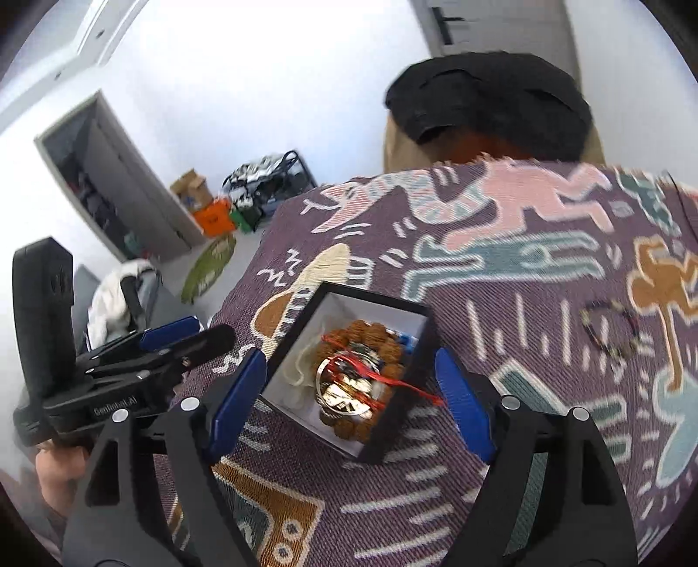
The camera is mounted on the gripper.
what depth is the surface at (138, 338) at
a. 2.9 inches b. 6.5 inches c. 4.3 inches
b.
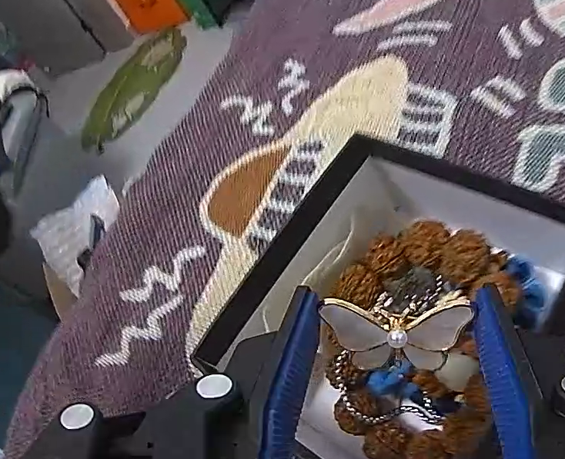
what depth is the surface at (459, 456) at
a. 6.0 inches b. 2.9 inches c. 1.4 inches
a.
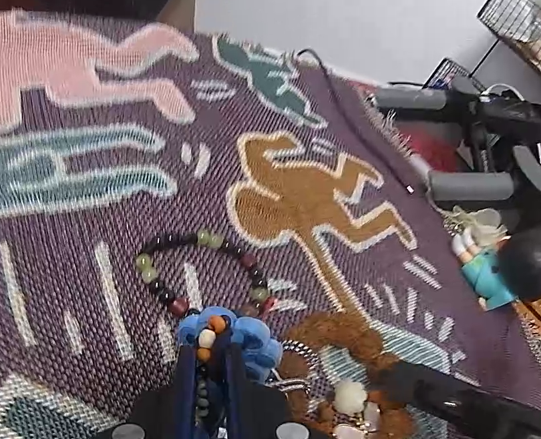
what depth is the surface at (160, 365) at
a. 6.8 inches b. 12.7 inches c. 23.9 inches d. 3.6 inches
a.
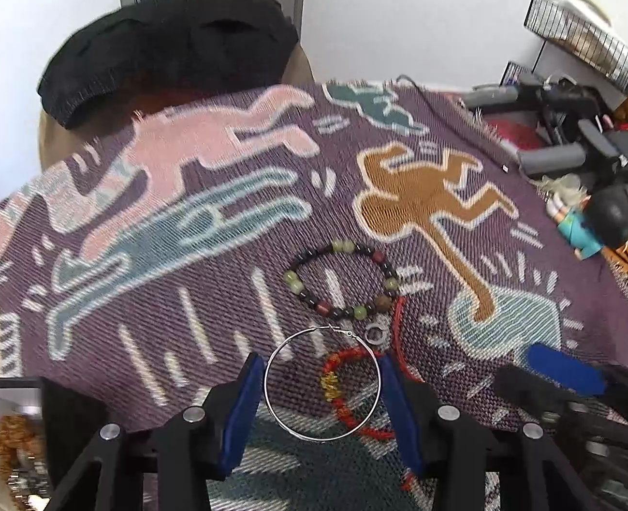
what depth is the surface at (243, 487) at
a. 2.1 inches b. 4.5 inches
b.
